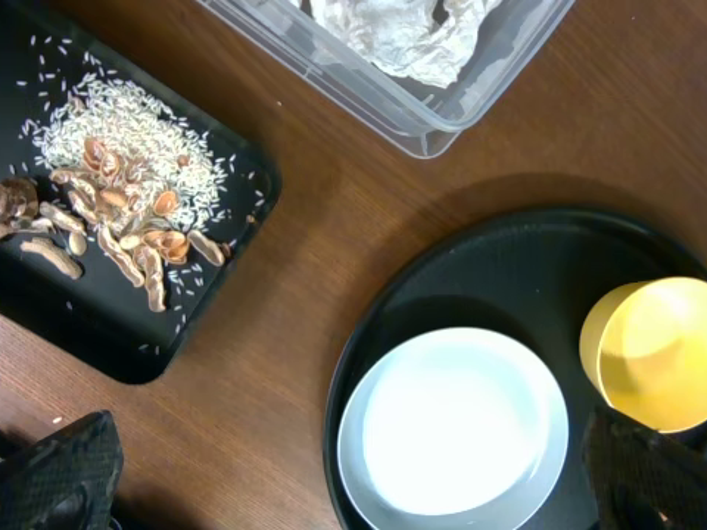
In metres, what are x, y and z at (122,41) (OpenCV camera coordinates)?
(-0.164, -0.159, 0.339)

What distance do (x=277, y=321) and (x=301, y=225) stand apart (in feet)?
0.249

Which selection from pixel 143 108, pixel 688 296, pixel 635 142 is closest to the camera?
pixel 143 108

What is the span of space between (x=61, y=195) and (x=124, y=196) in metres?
0.045

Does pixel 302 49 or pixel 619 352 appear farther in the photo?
pixel 619 352

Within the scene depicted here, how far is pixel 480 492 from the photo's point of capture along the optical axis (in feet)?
1.312

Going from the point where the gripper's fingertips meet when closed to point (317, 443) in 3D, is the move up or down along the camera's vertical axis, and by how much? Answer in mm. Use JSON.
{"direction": "down", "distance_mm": 110}

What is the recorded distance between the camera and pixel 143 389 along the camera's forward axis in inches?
14.36

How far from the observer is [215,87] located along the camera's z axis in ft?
1.144

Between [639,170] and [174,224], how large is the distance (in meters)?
0.372

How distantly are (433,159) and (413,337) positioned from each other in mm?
141

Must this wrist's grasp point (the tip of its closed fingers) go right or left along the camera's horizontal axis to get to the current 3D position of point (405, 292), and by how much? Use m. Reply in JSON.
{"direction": "right", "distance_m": 0.041}

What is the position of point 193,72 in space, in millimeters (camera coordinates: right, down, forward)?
(-116, -139, 346)

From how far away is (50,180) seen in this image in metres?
0.339

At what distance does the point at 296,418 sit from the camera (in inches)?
14.95

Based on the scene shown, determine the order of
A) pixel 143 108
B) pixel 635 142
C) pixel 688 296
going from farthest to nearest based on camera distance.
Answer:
pixel 635 142 > pixel 688 296 > pixel 143 108

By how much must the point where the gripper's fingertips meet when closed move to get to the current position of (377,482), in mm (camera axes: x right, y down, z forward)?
(20, 143, 292)

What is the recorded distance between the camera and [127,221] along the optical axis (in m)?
0.343

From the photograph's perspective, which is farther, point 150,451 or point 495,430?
point 495,430

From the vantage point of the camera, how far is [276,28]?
1.112ft

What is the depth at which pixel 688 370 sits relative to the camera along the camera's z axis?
1.260ft

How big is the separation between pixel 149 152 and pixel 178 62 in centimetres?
6.9

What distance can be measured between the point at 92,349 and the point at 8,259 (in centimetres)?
8.8

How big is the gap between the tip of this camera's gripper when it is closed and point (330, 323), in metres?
0.281

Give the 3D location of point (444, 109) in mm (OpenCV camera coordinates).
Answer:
(69, -118, 363)

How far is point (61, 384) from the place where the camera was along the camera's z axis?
358mm

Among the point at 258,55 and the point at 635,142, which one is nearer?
the point at 258,55
